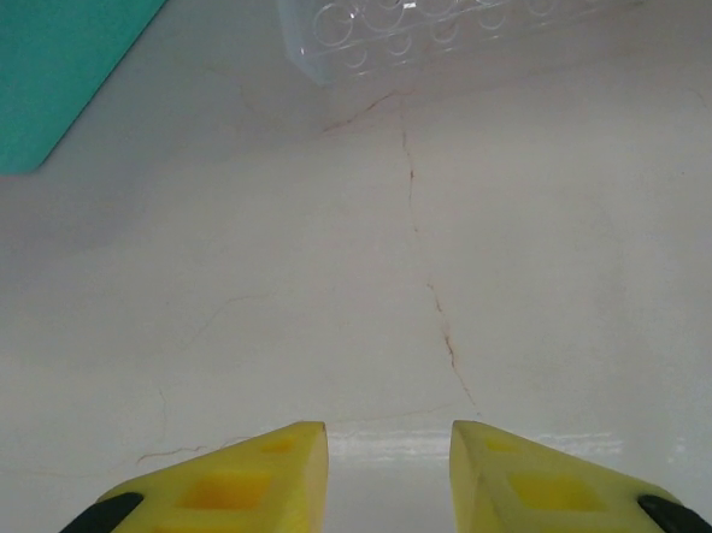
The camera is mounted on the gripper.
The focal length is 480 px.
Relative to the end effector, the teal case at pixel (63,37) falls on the left.
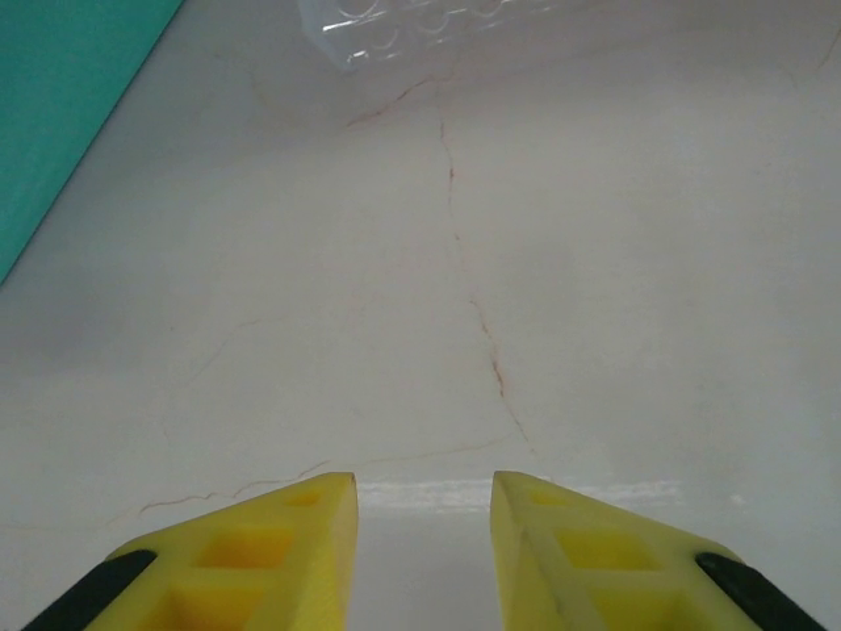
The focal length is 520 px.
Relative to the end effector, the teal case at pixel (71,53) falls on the left.
